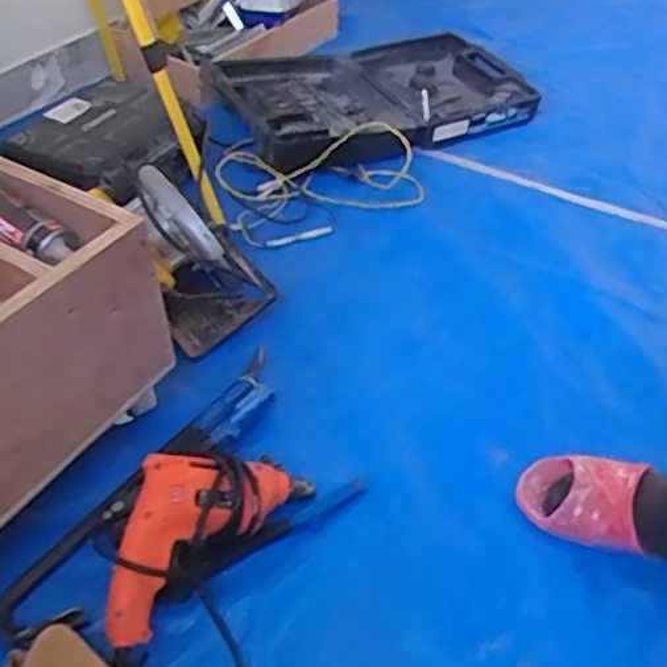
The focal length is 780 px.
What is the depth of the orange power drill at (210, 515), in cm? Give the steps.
Edges: (111, 647), (299, 477)
Real span ≈ 26.6 cm
Span in the image = √((299 - 111)² + (647 - 477)²) = 253 px
Distance from the camera = focal length · real span / span in the image = 780 · 26.6 / 253 = 82.0 cm
